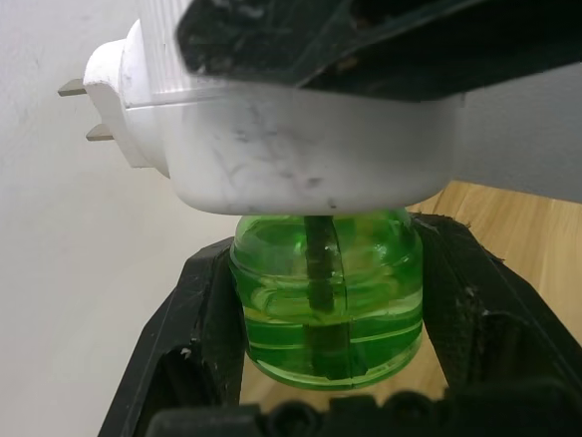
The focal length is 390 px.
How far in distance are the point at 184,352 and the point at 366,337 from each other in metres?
0.036

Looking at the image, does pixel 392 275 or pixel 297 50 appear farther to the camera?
pixel 392 275

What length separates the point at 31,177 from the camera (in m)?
0.239

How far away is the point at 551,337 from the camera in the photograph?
6.0 centimetres

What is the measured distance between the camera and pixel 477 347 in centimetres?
6.5

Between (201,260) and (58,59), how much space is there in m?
0.223

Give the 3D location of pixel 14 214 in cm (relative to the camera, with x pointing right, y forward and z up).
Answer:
(-16.8, 23.6, 0.3)

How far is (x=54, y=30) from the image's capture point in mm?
230

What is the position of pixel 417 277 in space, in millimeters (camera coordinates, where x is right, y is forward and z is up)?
(25, 79, -12)

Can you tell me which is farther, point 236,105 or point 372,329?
point 372,329

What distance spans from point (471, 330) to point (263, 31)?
57 mm

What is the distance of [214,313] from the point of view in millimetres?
71

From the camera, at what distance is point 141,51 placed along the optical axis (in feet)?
0.210

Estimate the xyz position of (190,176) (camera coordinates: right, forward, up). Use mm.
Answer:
(-16, 62, 7)

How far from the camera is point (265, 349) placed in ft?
0.269

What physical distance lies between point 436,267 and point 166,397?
0.177 ft

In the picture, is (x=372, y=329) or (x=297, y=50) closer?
(x=297, y=50)

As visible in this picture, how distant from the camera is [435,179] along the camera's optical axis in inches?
2.52

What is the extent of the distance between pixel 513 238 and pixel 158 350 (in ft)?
1.207

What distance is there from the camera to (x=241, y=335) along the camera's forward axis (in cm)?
8.6

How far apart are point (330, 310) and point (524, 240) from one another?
34.3cm
